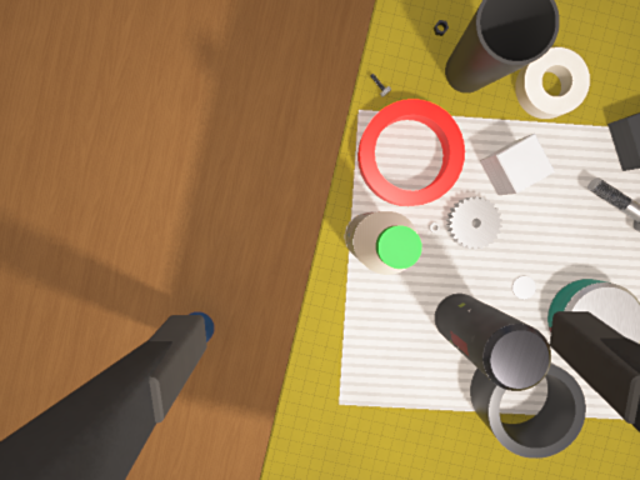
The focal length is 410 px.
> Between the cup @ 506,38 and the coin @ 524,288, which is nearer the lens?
the cup
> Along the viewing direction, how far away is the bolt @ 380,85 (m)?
0.421 metres
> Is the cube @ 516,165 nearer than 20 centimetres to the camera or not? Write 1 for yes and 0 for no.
0
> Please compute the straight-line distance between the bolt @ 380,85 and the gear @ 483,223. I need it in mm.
178 millimetres
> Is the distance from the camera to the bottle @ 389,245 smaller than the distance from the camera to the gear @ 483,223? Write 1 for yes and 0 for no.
1
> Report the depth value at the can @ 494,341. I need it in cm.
31.0 centimetres
